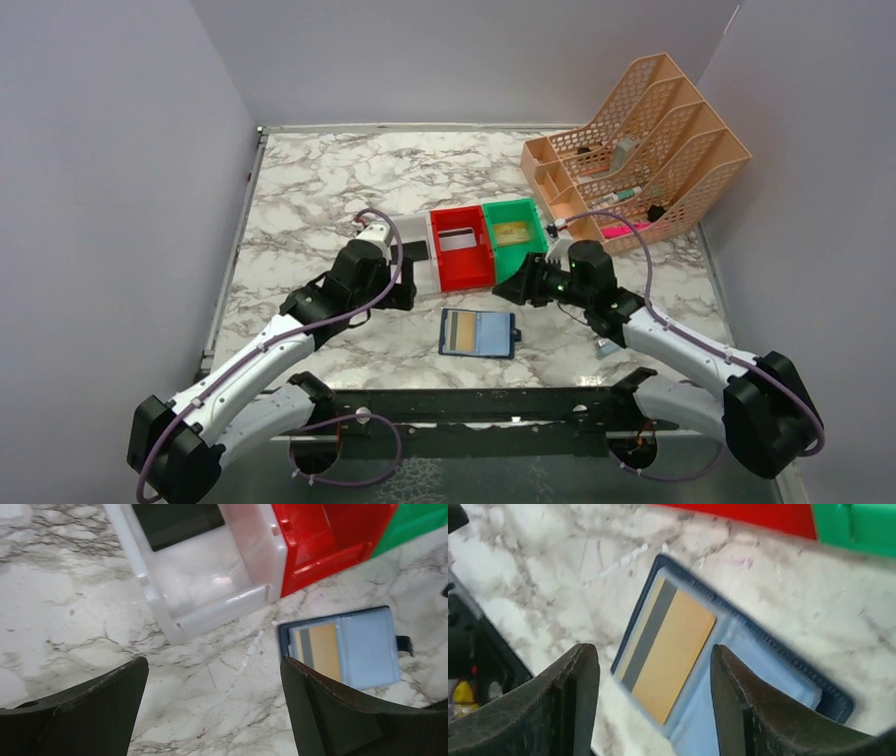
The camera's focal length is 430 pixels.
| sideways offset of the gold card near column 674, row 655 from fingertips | 0.9 cm to the right. |
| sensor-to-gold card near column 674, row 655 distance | 27.2 cm. |
